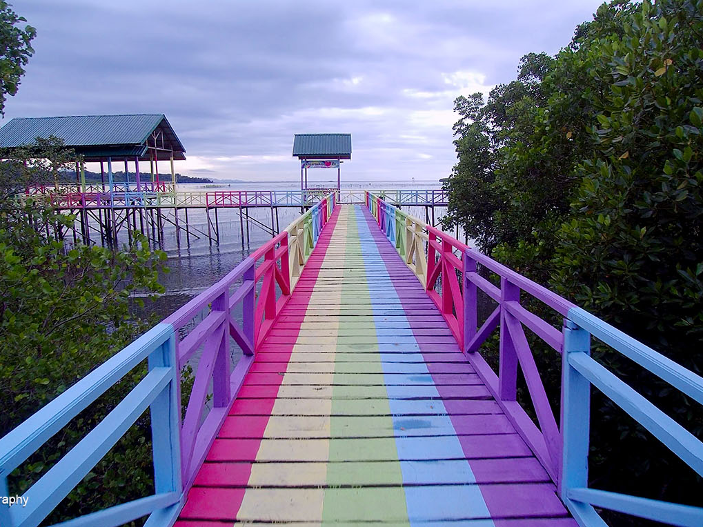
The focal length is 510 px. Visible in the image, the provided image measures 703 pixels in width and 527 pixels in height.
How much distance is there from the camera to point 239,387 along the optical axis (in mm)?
3440

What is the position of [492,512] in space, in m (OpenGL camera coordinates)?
(0.62, -1.09, -2.27)

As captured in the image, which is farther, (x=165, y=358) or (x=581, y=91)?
(x=581, y=91)

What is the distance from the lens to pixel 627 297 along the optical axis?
3.46 metres

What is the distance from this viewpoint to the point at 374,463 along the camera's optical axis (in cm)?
262

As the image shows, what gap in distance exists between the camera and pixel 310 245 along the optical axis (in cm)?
1025

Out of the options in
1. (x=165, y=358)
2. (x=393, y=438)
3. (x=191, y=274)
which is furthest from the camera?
(x=191, y=274)

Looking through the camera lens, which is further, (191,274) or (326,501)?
(191,274)

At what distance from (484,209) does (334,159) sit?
1488cm

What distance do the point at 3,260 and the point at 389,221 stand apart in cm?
949

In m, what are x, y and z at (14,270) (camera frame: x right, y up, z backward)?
(-2.60, -0.06, -3.74)

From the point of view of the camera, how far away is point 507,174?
7.36 metres

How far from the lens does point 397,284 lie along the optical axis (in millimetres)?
7034

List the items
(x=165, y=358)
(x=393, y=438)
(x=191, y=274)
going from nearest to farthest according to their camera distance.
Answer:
(x=165, y=358)
(x=393, y=438)
(x=191, y=274)

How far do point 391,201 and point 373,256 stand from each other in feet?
63.5

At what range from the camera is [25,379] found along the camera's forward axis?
12.8ft

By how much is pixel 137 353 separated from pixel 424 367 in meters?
2.56

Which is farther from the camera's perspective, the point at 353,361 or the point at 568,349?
the point at 353,361

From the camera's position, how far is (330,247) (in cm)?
1080

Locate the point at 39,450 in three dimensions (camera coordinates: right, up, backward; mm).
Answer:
(-3042, -1822, -4732)

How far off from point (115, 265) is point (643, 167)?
4496 millimetres

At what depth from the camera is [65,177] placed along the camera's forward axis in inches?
714

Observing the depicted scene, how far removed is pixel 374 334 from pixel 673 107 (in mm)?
2833
